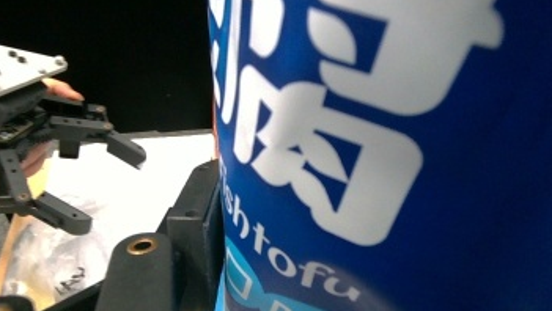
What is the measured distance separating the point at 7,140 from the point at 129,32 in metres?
0.22

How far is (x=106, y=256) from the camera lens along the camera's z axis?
1.003ft

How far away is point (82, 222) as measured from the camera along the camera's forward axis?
0.785 feet

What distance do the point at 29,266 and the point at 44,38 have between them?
0.863ft

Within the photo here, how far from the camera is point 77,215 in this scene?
9.42 inches

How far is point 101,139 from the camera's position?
0.991ft

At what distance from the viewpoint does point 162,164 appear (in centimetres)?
41.6

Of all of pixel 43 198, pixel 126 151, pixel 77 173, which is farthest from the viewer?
pixel 77 173

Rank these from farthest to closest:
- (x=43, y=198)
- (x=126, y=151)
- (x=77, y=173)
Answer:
1. (x=77, y=173)
2. (x=126, y=151)
3. (x=43, y=198)

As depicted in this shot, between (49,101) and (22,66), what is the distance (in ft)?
0.17

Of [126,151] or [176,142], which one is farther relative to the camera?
[176,142]

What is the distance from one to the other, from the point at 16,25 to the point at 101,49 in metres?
0.09

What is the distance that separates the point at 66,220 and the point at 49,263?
9.5 centimetres

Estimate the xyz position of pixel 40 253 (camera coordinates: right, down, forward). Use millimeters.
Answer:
(-203, 85, 284)

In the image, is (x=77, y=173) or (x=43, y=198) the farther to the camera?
(x=77, y=173)

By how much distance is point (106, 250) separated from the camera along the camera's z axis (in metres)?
0.31

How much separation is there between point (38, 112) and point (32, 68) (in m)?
0.04

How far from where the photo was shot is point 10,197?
0.750ft

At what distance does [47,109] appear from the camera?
283mm

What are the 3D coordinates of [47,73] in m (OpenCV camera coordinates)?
(-0.166, -0.060, 0.242)

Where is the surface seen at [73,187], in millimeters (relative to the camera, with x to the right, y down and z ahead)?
(-223, 36, 367)

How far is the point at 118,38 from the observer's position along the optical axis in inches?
16.15

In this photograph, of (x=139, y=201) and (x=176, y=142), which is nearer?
(x=139, y=201)
